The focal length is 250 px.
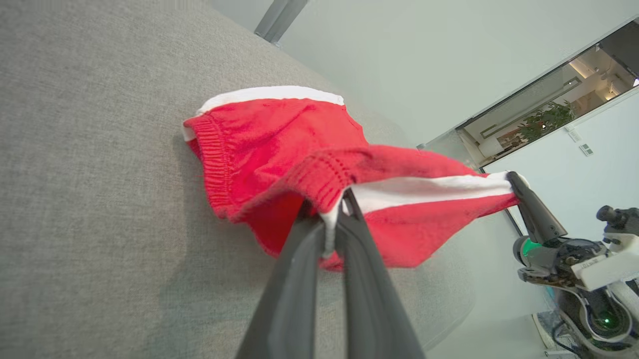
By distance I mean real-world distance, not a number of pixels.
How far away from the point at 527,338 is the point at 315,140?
2.323 metres

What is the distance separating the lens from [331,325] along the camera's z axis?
21.9cm

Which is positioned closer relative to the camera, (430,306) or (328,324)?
(328,324)

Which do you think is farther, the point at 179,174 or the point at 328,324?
the point at 328,324

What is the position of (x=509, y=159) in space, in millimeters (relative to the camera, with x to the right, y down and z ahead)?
(2651, -156, 3360)

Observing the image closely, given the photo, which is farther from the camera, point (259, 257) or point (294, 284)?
point (259, 257)

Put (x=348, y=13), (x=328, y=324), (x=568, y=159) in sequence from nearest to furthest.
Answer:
(x=328, y=324) < (x=348, y=13) < (x=568, y=159)

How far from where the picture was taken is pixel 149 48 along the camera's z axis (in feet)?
0.699

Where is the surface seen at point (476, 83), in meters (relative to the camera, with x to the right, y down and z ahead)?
(0.653, -0.367, 1.005)

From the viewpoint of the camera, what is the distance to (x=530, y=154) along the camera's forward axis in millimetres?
3199

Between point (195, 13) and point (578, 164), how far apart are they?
4.113m

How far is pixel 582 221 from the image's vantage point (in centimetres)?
265.3

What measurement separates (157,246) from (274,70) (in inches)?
10.96

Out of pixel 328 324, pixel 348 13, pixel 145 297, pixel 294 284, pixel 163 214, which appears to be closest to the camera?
pixel 294 284

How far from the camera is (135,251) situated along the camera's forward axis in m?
0.142

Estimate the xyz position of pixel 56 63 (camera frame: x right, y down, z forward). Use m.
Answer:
(-0.179, -0.073, 0.154)

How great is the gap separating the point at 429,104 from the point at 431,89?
94 mm

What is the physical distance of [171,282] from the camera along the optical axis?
0.149 meters

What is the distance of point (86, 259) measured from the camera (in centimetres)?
12.6

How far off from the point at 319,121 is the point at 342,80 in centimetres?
61.9

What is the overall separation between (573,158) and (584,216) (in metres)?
0.706

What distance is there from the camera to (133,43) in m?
0.204

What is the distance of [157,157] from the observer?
173 mm
